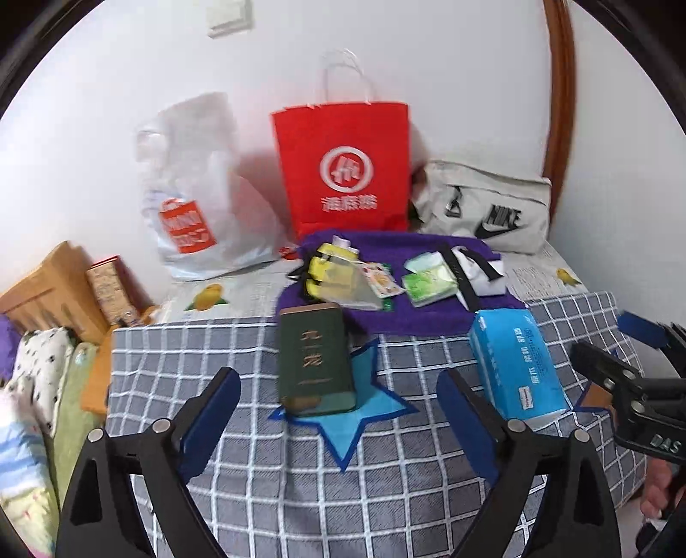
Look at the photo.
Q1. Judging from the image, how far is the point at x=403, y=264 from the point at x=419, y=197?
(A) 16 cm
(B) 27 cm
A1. A

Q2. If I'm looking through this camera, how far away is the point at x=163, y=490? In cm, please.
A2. 4 cm

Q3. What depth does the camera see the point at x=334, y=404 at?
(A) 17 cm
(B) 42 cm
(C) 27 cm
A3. C

